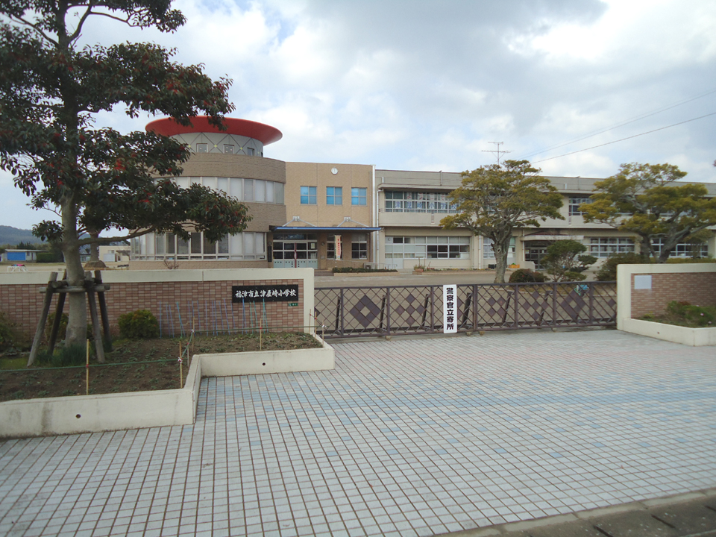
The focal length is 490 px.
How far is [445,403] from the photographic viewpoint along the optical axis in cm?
623

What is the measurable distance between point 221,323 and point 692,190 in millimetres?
19166

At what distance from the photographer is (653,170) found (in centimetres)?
2025

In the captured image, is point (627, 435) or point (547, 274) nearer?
point (627, 435)

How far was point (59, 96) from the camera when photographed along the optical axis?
22.1 ft

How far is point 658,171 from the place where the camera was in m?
20.2

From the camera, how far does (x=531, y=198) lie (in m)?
21.9

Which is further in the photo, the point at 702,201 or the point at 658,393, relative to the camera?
the point at 702,201

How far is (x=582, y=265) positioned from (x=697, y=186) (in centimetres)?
545

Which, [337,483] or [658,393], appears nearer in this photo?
[337,483]

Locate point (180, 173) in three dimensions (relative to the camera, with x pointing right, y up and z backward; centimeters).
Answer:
(-263, 141, -721)

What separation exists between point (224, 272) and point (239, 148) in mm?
19545

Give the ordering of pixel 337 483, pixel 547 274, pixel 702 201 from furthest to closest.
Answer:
pixel 547 274 → pixel 702 201 → pixel 337 483

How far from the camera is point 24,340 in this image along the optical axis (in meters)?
8.52

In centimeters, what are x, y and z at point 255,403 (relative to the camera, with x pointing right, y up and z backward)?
(-130, -172, -620)

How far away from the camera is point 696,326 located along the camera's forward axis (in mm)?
10219

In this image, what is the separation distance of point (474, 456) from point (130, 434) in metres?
3.64

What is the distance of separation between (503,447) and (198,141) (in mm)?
25611

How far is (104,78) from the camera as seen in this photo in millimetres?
6395

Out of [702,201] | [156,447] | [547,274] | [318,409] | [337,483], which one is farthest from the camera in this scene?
[547,274]

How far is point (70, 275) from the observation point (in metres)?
6.87

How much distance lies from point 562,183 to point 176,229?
126ft

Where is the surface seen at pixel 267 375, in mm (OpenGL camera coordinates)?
(-1409, -1665, -7586)
